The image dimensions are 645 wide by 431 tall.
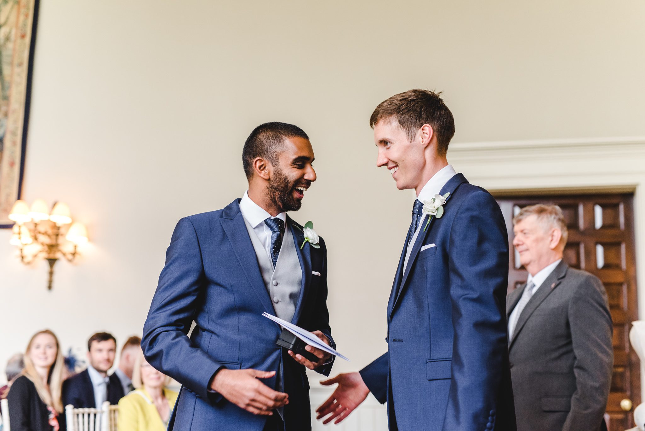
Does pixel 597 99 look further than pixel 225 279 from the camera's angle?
Yes

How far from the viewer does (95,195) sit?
16.4 ft

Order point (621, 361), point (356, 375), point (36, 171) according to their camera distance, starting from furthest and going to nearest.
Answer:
point (36, 171)
point (621, 361)
point (356, 375)

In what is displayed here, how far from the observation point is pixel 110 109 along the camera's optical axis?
510cm

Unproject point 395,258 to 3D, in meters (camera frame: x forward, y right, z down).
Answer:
(4.50, 0.55, 0.32)

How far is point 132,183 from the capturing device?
4.98 m

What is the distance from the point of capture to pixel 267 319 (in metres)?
2.00

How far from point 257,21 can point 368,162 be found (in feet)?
5.10

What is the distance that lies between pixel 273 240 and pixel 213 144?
287 centimetres

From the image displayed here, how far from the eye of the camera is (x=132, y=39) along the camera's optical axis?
17.0 ft

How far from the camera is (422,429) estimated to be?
1.72 meters

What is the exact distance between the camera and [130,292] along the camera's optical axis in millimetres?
4844

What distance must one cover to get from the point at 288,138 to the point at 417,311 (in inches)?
35.0

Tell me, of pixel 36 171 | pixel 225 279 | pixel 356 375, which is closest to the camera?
pixel 225 279

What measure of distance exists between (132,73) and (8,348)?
2492 millimetres

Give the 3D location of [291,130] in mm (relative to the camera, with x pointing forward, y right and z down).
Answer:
(2334, -123, -334)

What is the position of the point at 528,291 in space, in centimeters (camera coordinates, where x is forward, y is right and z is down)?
(355, 123, 45)

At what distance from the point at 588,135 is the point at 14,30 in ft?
16.2

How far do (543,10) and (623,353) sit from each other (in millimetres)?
2625

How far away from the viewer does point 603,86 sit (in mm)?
4438

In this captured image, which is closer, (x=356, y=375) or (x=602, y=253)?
(x=356, y=375)

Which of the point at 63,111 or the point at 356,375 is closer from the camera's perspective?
the point at 356,375

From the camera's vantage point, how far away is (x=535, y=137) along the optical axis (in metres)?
4.45
